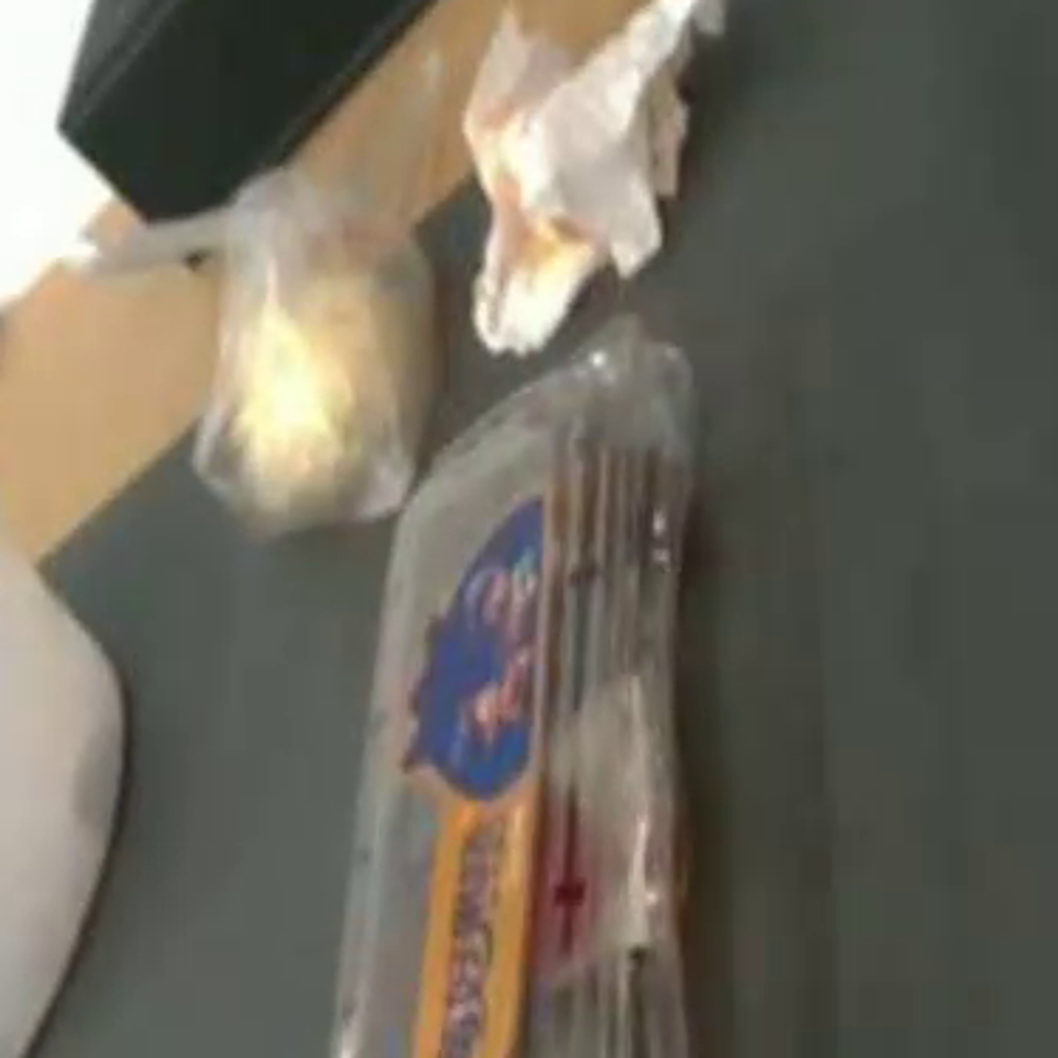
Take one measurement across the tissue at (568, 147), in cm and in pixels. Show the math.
Physical size ≈ 6.9 cm
Endpoints: (465, 119), (675, 176)
Apparent size = √((675 - 465)² + (176 - 119)²) = 218 px
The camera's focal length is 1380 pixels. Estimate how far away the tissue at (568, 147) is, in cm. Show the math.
Depth = focal length × physical size / apparent size = 1380 × 6.9 / 218 = 43.7 cm
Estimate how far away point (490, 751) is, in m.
0.342
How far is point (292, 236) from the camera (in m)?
0.493
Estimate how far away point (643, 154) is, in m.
0.427
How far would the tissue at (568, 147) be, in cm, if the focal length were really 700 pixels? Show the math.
Depth = focal length × physical size / apparent size = 700 × 6.9 / 218 = 22.2 cm
